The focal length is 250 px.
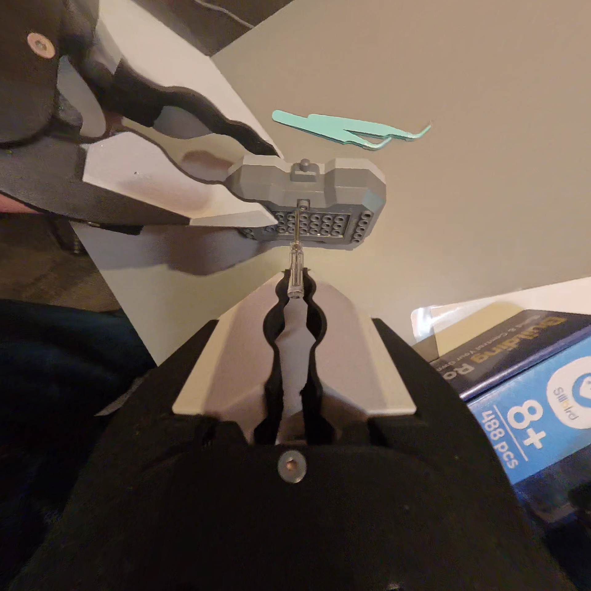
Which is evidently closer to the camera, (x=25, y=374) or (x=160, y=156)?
(x=160, y=156)

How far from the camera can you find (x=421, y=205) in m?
0.208

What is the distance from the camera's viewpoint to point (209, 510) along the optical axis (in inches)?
1.72

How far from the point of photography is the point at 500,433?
0.158 meters

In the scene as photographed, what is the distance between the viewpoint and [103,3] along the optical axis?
0.289 feet

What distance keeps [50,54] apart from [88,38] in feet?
0.062

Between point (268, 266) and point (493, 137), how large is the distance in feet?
0.697

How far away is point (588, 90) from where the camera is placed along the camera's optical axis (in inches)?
7.72

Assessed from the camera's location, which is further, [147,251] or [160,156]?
[147,251]

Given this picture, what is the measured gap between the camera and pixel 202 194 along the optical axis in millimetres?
121

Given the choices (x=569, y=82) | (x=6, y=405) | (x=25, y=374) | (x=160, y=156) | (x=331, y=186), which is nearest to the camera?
(x=160, y=156)

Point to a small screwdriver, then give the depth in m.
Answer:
(293, 271), 0.132 m

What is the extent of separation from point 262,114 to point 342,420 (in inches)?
9.38

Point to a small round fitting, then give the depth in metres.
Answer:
(302, 204), 0.154 metres

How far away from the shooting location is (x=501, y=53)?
7.79 inches

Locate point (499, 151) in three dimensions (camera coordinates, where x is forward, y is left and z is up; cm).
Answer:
(20.2, -16.7, 11.7)

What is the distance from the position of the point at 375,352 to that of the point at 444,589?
5.0 cm

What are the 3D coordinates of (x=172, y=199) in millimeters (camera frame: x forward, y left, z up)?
(112, 55, 43)

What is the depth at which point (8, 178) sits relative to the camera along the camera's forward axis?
78mm
